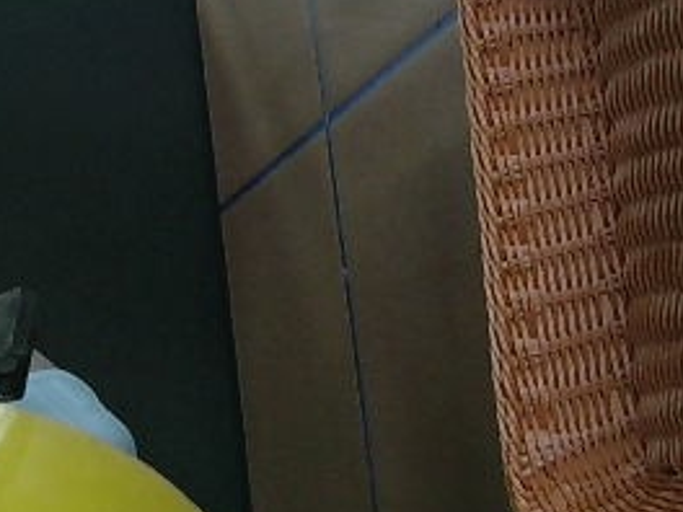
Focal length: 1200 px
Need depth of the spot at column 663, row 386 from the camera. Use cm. approximately 60.2 cm
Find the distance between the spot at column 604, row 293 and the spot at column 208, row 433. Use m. approximately 0.837 m
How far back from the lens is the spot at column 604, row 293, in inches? approximately 24.8 in
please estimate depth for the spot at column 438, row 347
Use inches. approximately 33.9 in
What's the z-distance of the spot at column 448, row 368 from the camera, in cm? approximately 85.1 cm
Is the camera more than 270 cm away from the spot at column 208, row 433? no
